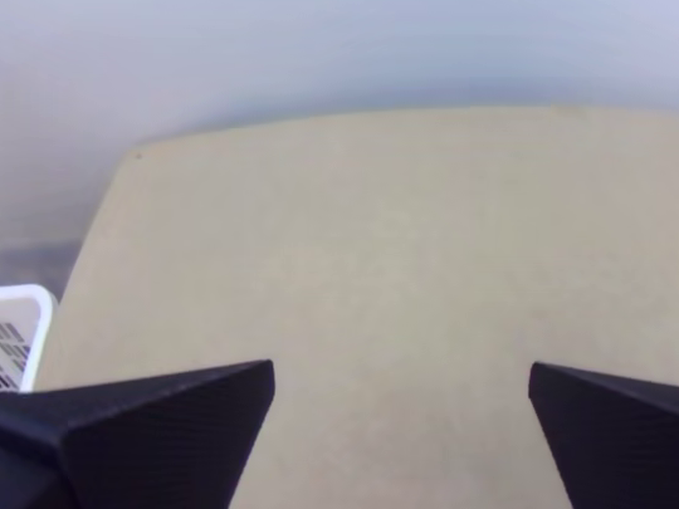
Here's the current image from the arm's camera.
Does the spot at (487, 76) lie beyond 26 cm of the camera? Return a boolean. True
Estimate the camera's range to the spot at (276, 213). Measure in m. Depth: 0.408 m.
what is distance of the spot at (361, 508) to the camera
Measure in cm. Its depth is about 22.9 cm.
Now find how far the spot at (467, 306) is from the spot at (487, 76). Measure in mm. They're about 355 mm apart.
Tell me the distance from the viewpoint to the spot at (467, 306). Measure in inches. It's about 12.4 in away.
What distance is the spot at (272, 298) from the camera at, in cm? 34.2 cm.
